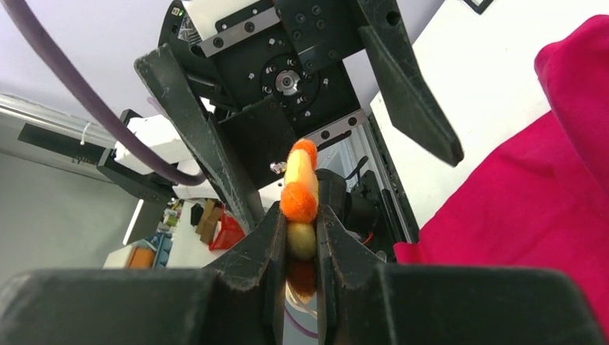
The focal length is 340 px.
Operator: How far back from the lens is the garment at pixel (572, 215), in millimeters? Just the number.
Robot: 307
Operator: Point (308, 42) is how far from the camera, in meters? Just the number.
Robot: 0.19
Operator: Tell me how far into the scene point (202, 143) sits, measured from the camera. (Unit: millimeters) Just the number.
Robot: 172
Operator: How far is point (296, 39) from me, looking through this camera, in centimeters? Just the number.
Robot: 19
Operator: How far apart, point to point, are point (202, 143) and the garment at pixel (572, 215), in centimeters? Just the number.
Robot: 33
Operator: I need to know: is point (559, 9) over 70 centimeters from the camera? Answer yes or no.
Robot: no
